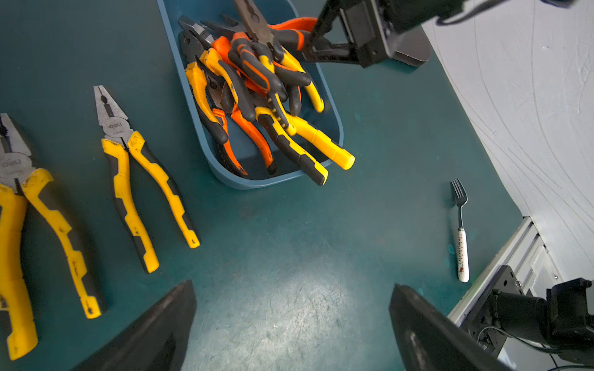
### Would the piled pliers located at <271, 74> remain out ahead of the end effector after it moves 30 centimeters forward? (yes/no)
no

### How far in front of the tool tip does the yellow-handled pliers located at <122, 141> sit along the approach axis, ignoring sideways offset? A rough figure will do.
13 centimeters

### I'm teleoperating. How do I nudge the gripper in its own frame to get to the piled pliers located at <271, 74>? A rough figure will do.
2 centimeters to the left, 8 centimeters up, 16 centimeters forward

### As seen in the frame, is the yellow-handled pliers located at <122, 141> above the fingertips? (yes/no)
yes

